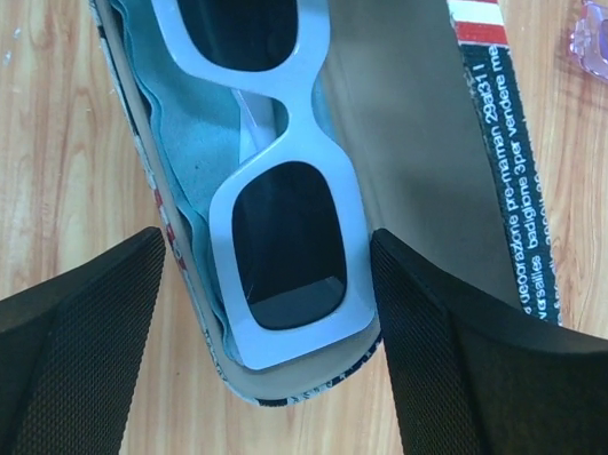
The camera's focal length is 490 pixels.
Question: How far must you still advance to be level with the light blue cloth at (196, 114)?
Answer: 1.6 cm

Question: Is the target, the light blue cloth at (196, 114), left or right of where the fingers are?
1: left 2: right
Answer: 1

